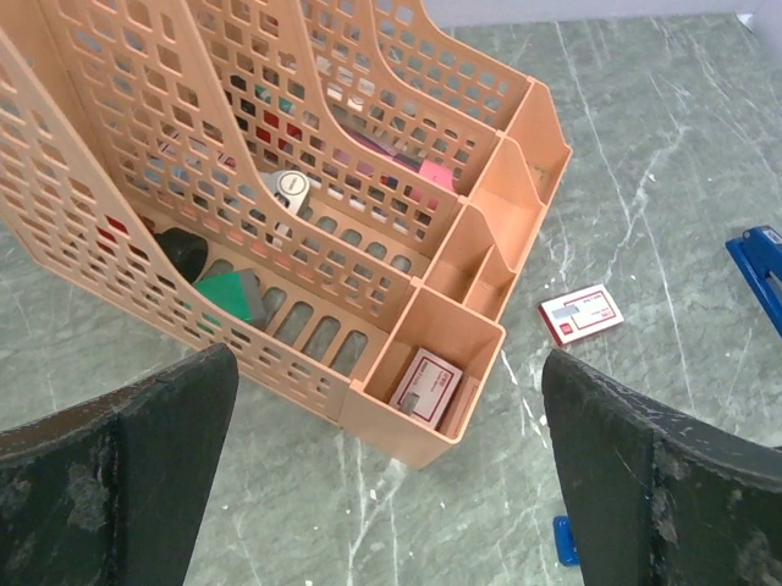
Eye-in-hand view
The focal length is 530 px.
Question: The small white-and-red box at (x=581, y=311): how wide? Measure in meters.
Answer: 0.040

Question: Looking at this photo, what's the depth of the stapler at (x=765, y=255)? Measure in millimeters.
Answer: 509

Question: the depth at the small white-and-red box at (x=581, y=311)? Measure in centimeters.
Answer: 45.2

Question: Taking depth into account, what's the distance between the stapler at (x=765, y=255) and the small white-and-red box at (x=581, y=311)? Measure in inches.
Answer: 8.4

